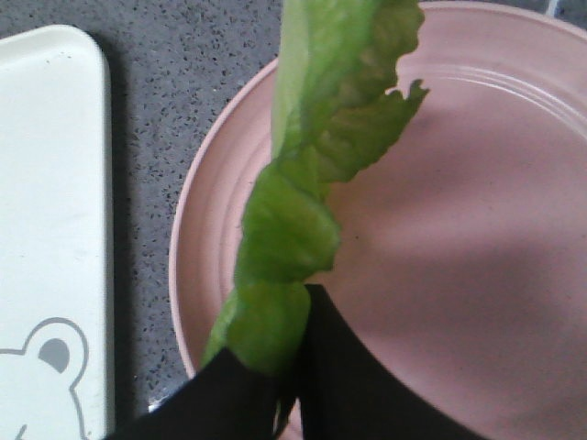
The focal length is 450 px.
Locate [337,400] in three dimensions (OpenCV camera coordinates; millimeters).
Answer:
(7, 32, 75)

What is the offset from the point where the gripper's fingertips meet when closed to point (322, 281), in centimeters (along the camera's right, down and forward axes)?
(1.2, 0.2, 6.9)

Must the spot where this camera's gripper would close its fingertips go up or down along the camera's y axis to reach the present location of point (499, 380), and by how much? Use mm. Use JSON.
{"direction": "down", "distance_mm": 33}

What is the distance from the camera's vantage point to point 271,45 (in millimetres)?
228

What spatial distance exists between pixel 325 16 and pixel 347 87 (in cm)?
1.6

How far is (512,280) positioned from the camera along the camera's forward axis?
172 mm

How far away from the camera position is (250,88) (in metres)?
0.19

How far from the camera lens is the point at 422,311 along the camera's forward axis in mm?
177

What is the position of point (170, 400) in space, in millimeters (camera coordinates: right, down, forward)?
(-18, 29, 68)

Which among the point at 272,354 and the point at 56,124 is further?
the point at 56,124

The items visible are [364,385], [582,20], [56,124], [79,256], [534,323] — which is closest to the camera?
[364,385]

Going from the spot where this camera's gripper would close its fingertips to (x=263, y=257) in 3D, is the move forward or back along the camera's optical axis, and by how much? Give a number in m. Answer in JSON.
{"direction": "back", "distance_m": 0.030}

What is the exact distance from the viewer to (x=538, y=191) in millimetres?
176

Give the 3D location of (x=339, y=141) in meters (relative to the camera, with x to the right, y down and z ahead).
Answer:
(0.012, -0.017, 0.121)

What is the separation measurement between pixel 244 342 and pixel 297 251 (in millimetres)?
20

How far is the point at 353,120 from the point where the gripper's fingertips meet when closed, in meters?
0.06

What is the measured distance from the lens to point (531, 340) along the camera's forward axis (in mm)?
167

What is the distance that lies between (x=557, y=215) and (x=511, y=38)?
71 mm

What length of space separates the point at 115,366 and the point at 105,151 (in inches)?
3.97

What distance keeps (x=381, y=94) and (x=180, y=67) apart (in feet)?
0.51

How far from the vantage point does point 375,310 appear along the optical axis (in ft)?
0.59

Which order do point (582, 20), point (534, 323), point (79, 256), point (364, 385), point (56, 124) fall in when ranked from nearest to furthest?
point (364, 385) < point (534, 323) < point (582, 20) < point (79, 256) < point (56, 124)

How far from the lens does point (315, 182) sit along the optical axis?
9.6cm

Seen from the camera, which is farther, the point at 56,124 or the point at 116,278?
the point at 56,124

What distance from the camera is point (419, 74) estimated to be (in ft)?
0.63

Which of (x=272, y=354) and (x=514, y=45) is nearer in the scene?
(x=272, y=354)

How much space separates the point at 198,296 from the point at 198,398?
0.12m
